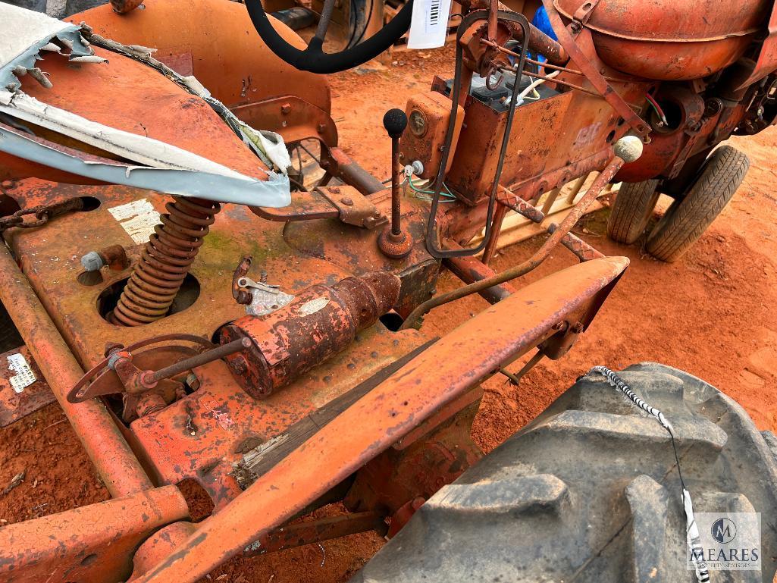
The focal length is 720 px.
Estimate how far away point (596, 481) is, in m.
0.765
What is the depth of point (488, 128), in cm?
115.6
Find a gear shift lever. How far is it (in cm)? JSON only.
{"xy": [395, 230], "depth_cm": 113.6}
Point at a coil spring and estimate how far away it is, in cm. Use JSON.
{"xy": [164, 262], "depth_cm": 98.0}
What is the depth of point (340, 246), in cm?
115.5
